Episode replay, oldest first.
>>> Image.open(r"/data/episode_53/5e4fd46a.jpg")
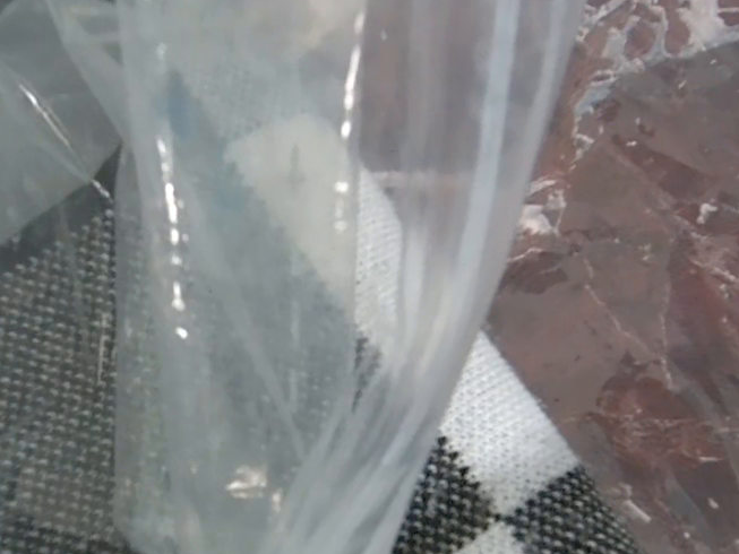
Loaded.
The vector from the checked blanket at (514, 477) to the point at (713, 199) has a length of 7.7 centimeters.
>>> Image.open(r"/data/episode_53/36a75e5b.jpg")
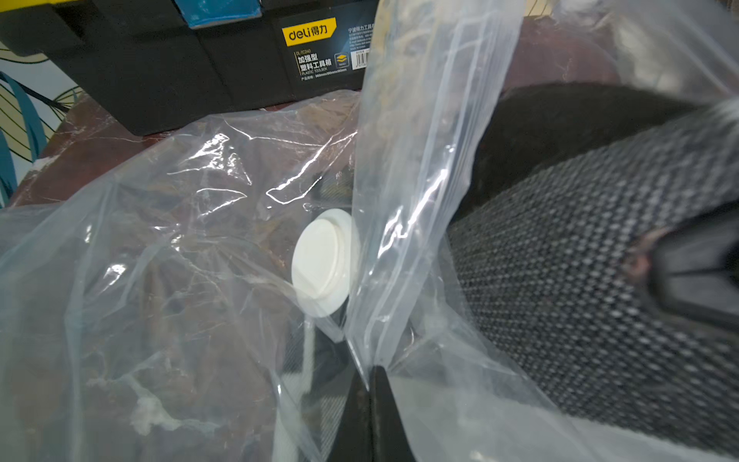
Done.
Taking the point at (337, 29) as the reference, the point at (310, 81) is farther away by 4.1 centimeters.
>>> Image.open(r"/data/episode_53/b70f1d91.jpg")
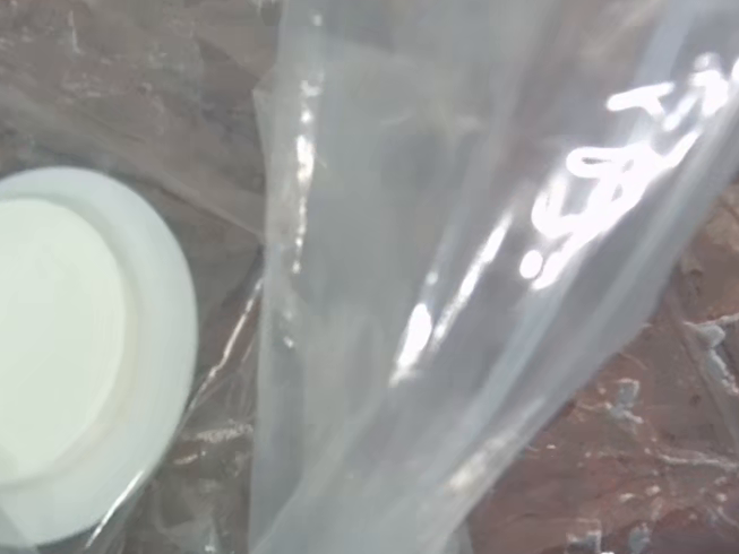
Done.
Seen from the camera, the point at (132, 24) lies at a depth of 17.4 centimeters.
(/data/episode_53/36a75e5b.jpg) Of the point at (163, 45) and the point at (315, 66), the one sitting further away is the point at (315, 66).
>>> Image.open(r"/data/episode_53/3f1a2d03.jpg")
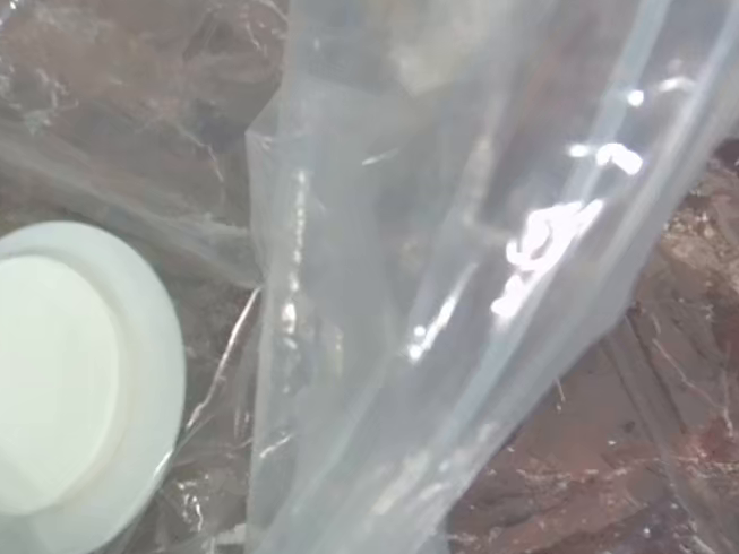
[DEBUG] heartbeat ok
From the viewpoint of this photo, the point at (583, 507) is 17.1 centimeters away.
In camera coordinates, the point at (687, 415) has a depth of 18.5 centimeters.
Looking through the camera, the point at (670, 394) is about 18.6 centimeters away.
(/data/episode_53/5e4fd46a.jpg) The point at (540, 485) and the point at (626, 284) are 4.6 centimeters apart.
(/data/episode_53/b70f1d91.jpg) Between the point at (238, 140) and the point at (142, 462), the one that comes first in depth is the point at (142, 462).
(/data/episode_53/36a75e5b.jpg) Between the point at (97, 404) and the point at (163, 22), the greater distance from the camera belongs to the point at (163, 22).
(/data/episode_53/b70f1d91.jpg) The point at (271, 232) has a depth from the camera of 16.0 centimeters.
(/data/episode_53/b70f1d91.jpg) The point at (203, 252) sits 15.5 centimeters from the camera.
